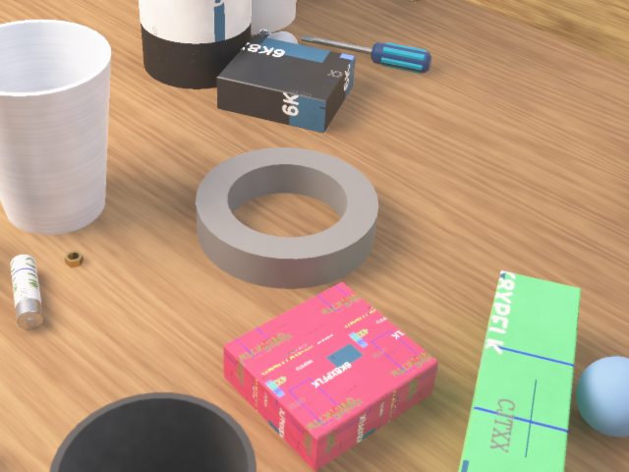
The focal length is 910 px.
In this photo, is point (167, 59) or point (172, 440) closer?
point (172, 440)

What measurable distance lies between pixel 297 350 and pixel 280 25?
1.347ft

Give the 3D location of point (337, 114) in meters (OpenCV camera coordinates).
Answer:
(0.018, -0.093, 0.700)

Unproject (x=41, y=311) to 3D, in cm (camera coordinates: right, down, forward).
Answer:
(-15.2, 4.2, 50.8)

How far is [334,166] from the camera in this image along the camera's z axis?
0.605 metres

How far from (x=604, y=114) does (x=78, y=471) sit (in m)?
0.525

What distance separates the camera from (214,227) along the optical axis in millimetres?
550

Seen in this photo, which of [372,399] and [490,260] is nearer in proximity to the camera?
[372,399]

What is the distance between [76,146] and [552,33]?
2.313ft

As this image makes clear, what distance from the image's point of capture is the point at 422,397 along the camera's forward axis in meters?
0.482

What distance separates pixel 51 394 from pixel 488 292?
26.0 centimetres

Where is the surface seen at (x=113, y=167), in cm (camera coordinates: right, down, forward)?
(-14.0, -4.7, 63.2)

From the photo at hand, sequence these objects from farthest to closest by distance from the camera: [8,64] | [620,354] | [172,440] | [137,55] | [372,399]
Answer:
1. [137,55]
2. [8,64]
3. [620,354]
4. [372,399]
5. [172,440]

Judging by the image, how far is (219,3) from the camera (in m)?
0.678

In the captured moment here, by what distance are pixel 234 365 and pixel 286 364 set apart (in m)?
0.028

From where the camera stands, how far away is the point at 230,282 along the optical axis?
0.548 m

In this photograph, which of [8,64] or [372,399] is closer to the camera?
[372,399]

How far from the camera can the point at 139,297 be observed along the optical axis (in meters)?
0.534

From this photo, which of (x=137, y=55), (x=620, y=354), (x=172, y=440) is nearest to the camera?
(x=172, y=440)

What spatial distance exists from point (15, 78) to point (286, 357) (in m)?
0.259

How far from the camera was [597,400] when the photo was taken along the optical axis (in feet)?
1.486

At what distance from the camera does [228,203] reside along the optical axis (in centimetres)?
58.2

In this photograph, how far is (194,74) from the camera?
27.94 inches
